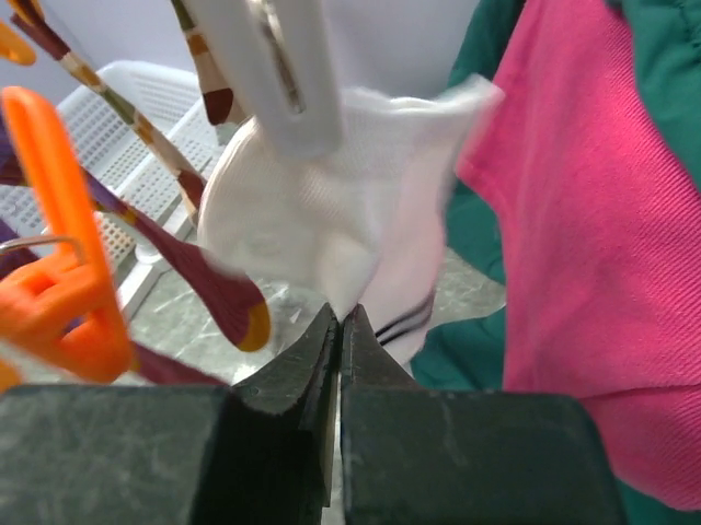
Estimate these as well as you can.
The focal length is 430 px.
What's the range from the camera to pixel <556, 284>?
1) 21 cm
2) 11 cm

1)

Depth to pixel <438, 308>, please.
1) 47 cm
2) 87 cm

1)

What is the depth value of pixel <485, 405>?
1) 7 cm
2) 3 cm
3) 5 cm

2)

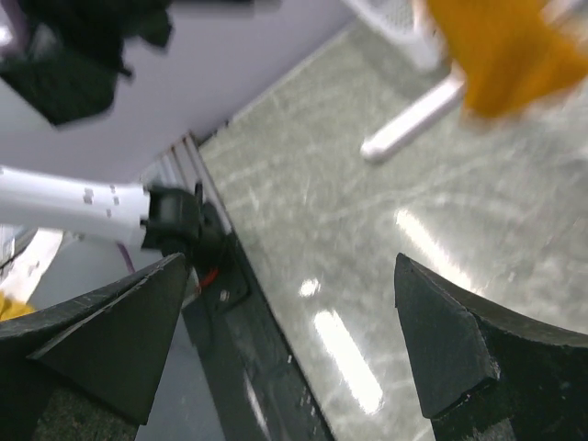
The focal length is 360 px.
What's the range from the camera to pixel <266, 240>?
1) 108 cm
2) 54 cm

2)

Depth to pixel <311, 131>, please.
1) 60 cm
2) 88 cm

1)

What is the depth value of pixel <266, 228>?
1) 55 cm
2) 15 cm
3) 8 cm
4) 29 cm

1)

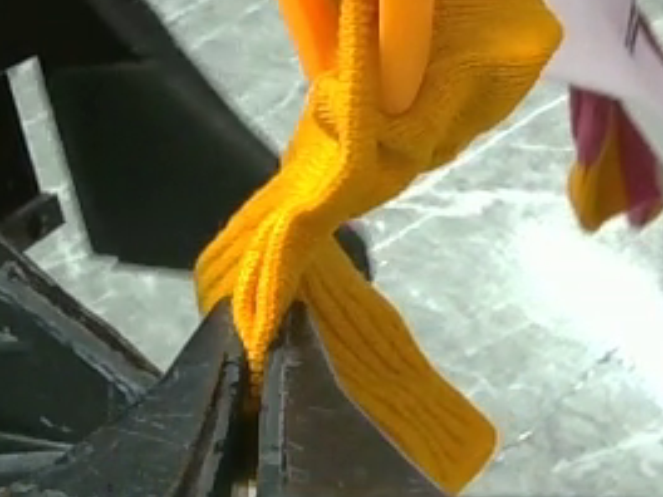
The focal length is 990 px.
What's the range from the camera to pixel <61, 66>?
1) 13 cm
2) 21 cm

2)

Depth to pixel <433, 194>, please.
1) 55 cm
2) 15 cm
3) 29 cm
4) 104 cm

1)

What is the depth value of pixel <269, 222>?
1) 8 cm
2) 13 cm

2)

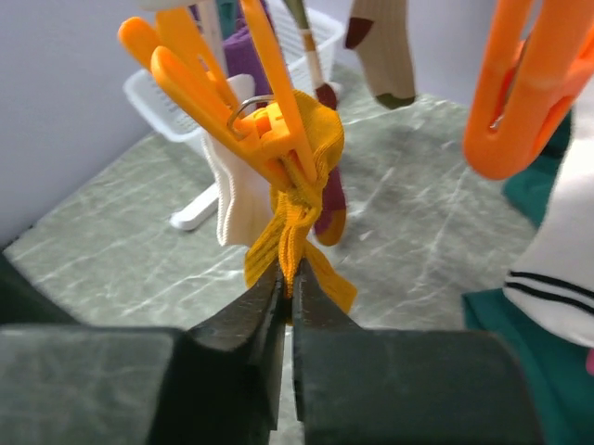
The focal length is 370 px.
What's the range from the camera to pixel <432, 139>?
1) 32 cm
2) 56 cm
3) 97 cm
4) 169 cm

2)

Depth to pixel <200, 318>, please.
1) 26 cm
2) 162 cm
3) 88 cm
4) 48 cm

4)

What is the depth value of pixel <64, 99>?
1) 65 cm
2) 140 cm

1)

